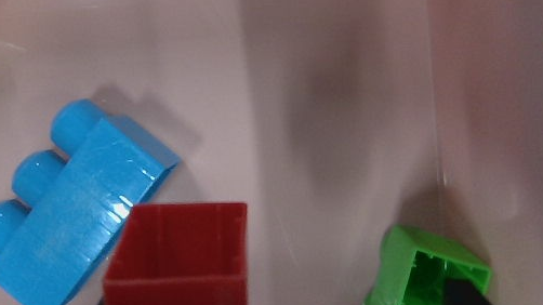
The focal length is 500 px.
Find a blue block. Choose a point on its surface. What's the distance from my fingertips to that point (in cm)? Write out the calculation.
Where the fingertips would meet: pixel (285, 292), depth ~ 16.0 cm
Blue block: pixel (48, 238), depth ~ 23.3 cm
Ahead = object depth - fingertip depth = 23.3 - 16.0 = 7.3 cm
Right of the fingertips ~ -10.5 cm
Down from the fingertips ~ 0.1 cm
Straight-line distance = sqrt(ahead**2 + right**2 + down**2) = sqrt(7.3**2 + (-10.5)**2 + 0.1**2) = 12.8 cm
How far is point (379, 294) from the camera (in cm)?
22.8
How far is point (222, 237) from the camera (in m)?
0.14
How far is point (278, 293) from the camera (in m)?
0.26
